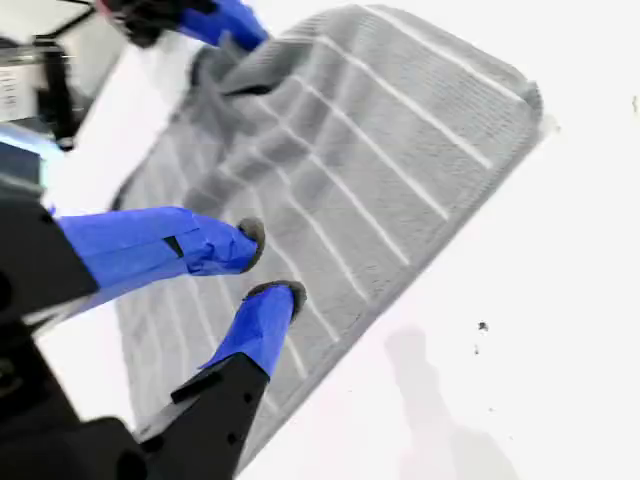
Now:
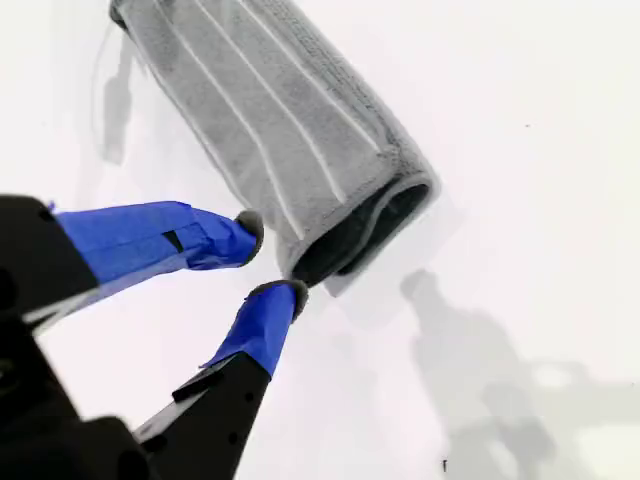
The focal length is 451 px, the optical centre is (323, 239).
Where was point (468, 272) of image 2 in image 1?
out of view
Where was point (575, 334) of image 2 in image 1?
out of view
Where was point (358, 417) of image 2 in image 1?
out of view
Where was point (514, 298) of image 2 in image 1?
out of view
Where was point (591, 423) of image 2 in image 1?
out of view
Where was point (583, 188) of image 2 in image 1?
[377, 444]
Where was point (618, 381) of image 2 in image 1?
out of view
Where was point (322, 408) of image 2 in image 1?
out of view
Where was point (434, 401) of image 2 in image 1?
out of view
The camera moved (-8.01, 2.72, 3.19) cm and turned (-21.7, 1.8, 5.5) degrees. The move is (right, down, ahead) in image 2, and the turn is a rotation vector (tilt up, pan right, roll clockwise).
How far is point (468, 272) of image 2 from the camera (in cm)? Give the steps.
Same point in image 1: out of view, so can't triangulate
Depth ≈ 20.4 cm
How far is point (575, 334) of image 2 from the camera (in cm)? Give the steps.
Same point in image 1: out of view, so can't triangulate
Depth ≈ 17.9 cm
